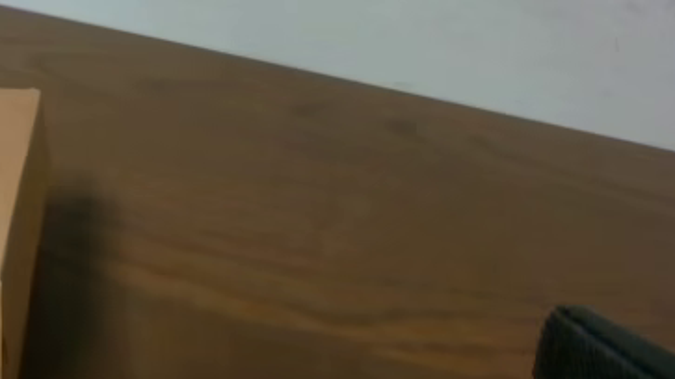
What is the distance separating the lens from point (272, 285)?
0.36 metres

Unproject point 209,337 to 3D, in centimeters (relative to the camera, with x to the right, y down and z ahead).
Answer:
(-6.7, 7.6, 31.3)

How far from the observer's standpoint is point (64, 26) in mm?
564

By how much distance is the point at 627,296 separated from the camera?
44.3 centimetres

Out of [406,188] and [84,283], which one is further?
[406,188]

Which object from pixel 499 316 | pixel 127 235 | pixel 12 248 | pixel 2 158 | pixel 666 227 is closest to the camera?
pixel 12 248

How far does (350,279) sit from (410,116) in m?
0.25

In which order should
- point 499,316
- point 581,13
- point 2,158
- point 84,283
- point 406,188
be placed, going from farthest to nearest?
1. point 581,13
2. point 406,188
3. point 499,316
4. point 84,283
5. point 2,158

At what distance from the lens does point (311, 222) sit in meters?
0.42

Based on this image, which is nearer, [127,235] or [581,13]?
[127,235]

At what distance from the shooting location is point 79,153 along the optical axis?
407 millimetres

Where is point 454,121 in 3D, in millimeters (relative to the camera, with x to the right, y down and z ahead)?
(110, -67, 608)

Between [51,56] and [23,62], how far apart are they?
0.094ft

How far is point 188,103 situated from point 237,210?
14.6 centimetres

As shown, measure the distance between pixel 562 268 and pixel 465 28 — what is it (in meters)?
0.26

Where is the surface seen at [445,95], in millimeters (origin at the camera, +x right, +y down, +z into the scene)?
(108, -98, 642)

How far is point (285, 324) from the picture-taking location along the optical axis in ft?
1.10

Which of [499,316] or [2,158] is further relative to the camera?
[499,316]

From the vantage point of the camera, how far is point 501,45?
2.015 feet

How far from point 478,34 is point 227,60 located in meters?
0.25

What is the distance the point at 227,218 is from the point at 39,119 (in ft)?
0.51

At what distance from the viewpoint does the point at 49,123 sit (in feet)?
1.40

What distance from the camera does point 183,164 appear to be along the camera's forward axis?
43.1 cm
